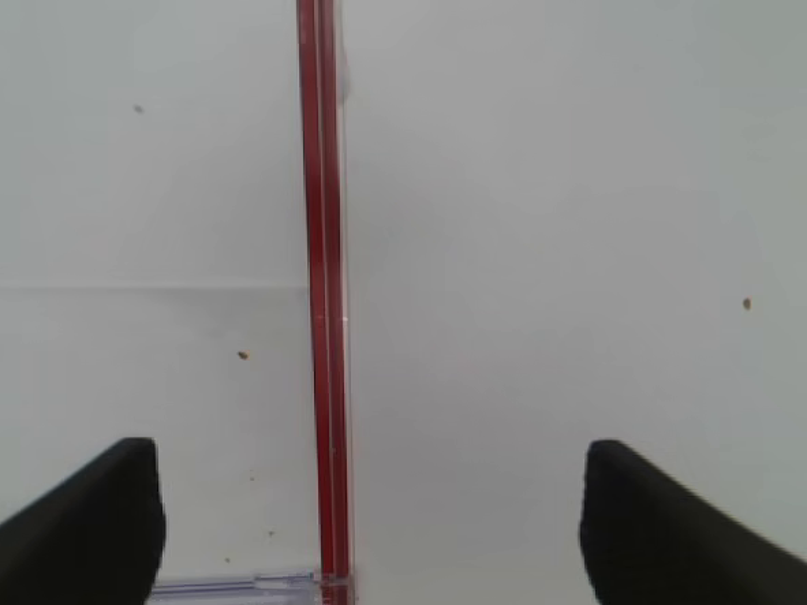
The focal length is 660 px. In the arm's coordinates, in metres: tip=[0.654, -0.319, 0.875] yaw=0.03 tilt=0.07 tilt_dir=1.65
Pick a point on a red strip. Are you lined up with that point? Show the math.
Red strip: pixel (313, 23)
Going straight down, the gripper lands at: (372, 312)
Offset right in the picture ≈ -0.016 m
Offset up in the picture ≈ 0.087 m
Picture right, in the arm's axes = (cos(yaw), sin(yaw)) = (cos(0.03), sin(0.03)) = (1.000, 0.030)
Picture up, in the arm's axes = (-sin(yaw), cos(yaw)) = (-0.030, 1.000)
Move = offset right × picture right + offset up × picture up = -0.016 × (1.000, 0.030) + 0.087 × (-0.030, 1.000) = (-0.019, 0.087) m
Goal = tip + move = (0.654, -0.319) + (-0.019, 0.087) = (0.635, -0.232) m
Length of the move = √((-0.019)² + 0.087²) = 0.089 m
Lined up (within 0.02 m)? 0.089 ≥ 0.02, so no
